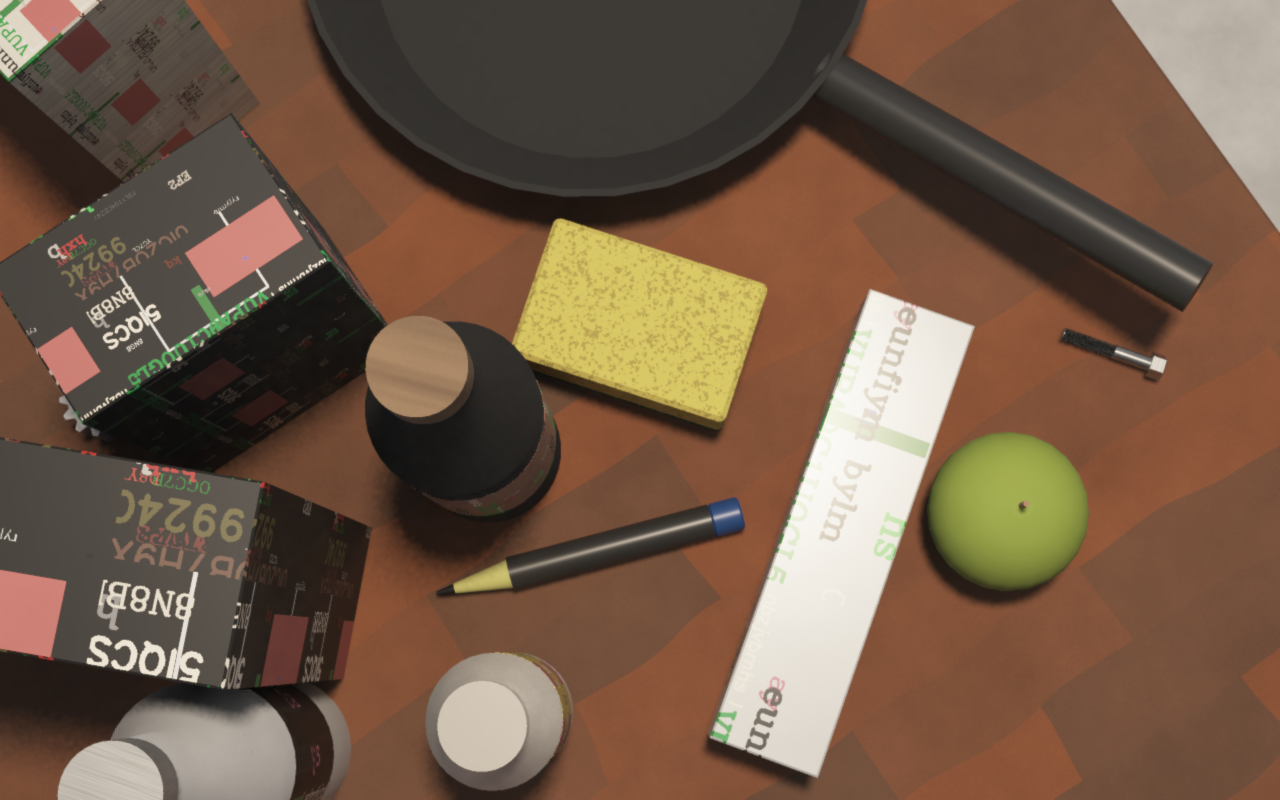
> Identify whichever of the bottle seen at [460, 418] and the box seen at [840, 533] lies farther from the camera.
The box.
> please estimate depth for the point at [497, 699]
About 24.4 in.
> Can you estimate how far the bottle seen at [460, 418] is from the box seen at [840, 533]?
About 8.2 in.
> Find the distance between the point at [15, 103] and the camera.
About 31.1 in.
